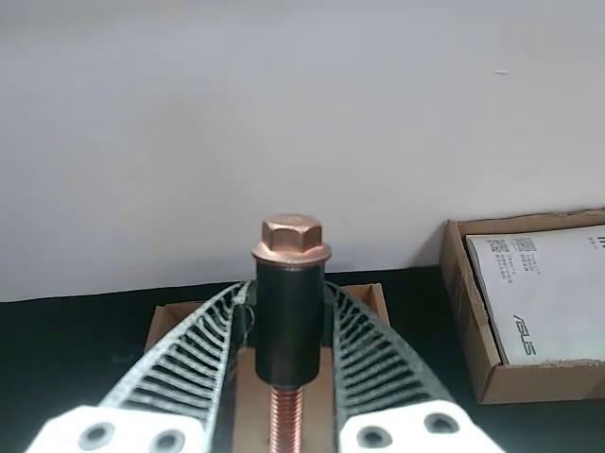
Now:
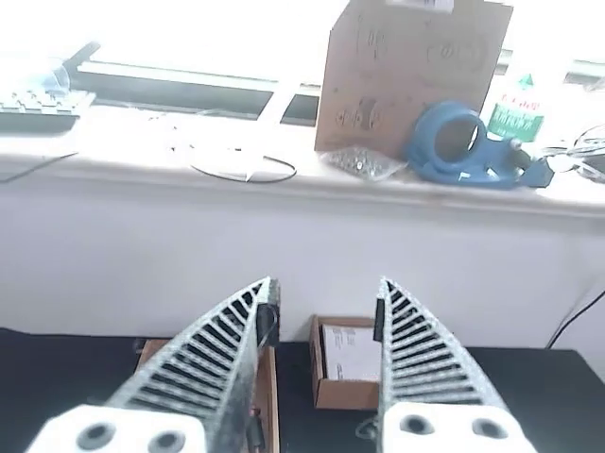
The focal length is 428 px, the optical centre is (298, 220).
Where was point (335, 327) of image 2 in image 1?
[493, 239]
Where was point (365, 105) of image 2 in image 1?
out of view
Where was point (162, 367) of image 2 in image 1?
on the gripper
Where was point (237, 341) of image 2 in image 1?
on the gripper
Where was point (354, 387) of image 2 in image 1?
[574, 374]
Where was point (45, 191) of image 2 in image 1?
out of view
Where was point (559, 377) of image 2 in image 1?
out of view
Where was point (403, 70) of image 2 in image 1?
out of view
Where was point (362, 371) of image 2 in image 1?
[583, 334]
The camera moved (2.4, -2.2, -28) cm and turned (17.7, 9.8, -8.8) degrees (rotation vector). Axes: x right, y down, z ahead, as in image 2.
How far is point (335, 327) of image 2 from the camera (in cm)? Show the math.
Match in image 1: (493, 239)
Lens distortion: small
Corrected for the turn = (493, 239) rotated by (-17.7, -9.8, 8.8) degrees = (405, 397)
Shift in x = 405 - 335 = 70 px
Pixels from centre = 405 - 298 = 107 px
Depth = (focal length × move right - pixels from centre × move ahead) / shift = (428 × 2.4 - 107 × (-28)) / 70 = (1027.2 - (-2996)) / 70 = 4023.2 / 70 = 57.5 cm
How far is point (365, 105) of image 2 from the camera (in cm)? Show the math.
Match in image 1: out of view, so can't triangulate
Depth ≈ 46.5 cm
